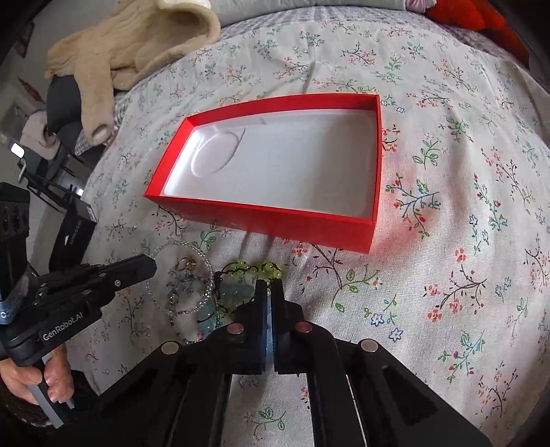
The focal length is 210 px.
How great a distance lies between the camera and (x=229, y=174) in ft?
0.518

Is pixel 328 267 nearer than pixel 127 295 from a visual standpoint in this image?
Yes

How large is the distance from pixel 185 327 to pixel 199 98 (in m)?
0.364

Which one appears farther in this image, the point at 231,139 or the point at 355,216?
the point at 231,139

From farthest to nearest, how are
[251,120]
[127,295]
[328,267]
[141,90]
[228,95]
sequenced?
[141,90], [228,95], [127,295], [251,120], [328,267]

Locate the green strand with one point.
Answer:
(254, 266)

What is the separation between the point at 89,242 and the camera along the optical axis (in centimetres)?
28.0

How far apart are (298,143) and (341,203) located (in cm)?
5.7

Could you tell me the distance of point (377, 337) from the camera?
0.360ft

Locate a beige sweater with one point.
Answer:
(130,45)

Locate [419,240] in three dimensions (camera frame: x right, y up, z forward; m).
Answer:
(0.102, -0.005, 0.117)

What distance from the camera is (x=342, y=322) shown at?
0.395 feet

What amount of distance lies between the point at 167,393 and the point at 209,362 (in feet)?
0.063

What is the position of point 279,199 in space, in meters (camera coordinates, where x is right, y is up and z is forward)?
(0.007, 0.020, 0.130)

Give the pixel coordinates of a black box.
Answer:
(70, 237)

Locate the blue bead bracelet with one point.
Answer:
(233, 292)

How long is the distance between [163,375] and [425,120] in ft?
0.858

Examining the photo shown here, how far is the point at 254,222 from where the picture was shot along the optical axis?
13.9cm

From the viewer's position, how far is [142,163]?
277mm

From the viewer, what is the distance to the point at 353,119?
4.71 inches

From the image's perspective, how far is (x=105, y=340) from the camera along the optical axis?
7.36 inches
